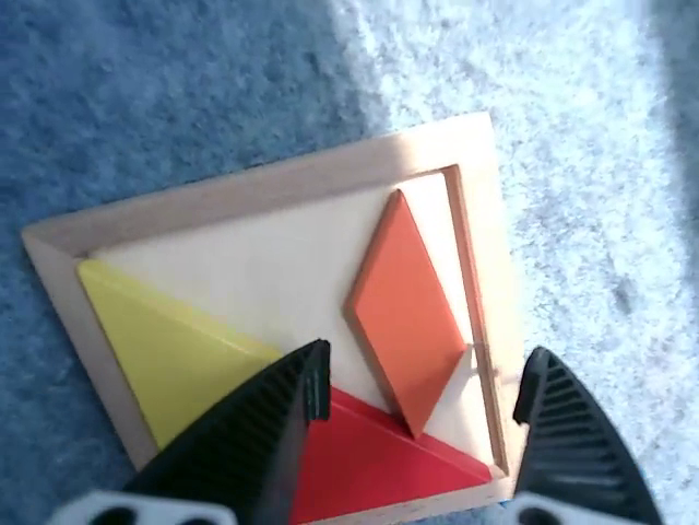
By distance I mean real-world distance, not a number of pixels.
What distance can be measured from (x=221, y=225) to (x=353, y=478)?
86 millimetres

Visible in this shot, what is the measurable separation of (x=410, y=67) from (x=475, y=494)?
13.1 centimetres

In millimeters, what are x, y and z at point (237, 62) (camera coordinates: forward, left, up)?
(122, 31, 49)

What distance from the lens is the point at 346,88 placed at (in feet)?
0.410

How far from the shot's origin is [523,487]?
0.079 metres

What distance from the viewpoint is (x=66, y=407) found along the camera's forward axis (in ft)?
0.491

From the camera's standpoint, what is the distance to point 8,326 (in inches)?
5.54

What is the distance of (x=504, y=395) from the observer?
0.155 m

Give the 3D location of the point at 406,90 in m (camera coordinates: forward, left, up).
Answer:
(0.126, -0.011, 0.044)

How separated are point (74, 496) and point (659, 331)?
0.634 ft

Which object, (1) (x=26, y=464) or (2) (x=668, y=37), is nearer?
(2) (x=668, y=37)

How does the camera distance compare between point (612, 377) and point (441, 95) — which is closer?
point (441, 95)

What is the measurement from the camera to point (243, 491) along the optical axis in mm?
79

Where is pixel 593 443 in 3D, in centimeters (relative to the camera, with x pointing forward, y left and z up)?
(8.9, -4.2, -3.3)

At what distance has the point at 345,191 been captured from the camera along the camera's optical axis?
0.131 metres

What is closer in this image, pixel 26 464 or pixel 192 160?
pixel 192 160

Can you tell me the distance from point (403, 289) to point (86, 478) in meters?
0.120

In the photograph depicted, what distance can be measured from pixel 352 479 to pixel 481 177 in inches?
3.85

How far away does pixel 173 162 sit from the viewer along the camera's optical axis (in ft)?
0.422

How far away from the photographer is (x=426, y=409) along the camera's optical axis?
5.79 inches
